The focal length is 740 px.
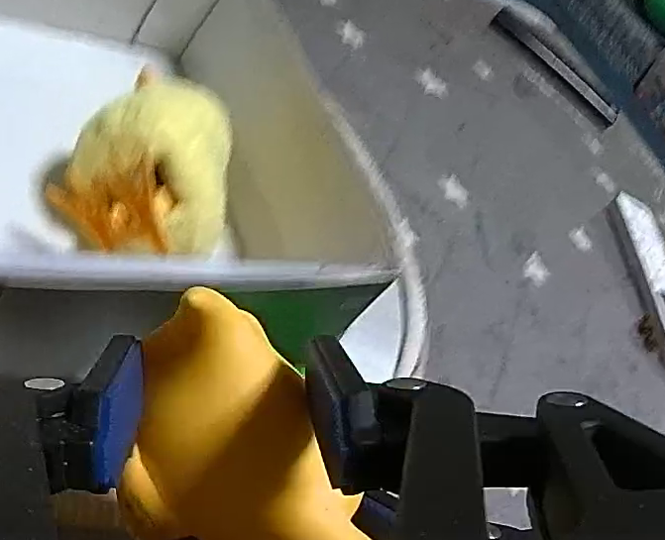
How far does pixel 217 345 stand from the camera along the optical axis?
0.15 metres

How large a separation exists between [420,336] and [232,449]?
20.3 centimetres

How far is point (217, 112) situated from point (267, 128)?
3.9 centimetres

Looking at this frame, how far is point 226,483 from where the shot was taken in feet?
0.48

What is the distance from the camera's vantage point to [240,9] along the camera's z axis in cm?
32.6

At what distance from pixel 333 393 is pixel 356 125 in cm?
32.0

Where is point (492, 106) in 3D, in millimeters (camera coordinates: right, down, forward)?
(126, -124, 555)

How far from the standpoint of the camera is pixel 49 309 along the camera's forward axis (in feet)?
0.58

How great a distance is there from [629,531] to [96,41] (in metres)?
0.33

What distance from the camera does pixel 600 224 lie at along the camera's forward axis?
0.54m

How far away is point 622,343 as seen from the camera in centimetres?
44.6

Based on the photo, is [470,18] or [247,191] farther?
[470,18]

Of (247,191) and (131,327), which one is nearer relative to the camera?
(131,327)

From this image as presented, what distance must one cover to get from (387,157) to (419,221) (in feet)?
0.15

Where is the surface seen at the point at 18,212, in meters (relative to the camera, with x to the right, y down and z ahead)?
(-0.112, -0.019, 0.246)

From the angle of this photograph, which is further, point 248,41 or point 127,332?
point 248,41

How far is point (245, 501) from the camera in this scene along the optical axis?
145 mm

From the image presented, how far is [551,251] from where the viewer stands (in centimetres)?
46.3

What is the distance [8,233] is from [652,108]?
202.4 cm

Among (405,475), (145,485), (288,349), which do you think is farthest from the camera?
(288,349)

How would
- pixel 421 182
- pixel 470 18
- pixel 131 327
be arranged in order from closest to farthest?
pixel 131 327
pixel 421 182
pixel 470 18

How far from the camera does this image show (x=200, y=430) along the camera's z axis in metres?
0.15

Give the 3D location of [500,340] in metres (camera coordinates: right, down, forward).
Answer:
(0.087, 0.037, 0.374)
